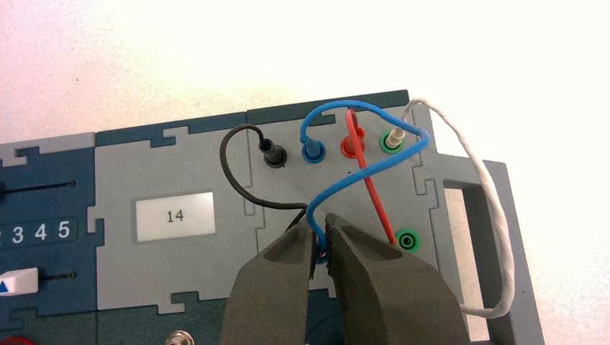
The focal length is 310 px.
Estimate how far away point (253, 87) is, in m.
0.273
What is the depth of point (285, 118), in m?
0.188
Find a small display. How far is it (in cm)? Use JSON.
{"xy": [172, 217], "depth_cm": 18.5}
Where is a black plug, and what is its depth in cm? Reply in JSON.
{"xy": [274, 152], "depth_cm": 16.5}
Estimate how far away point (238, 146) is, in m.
0.187
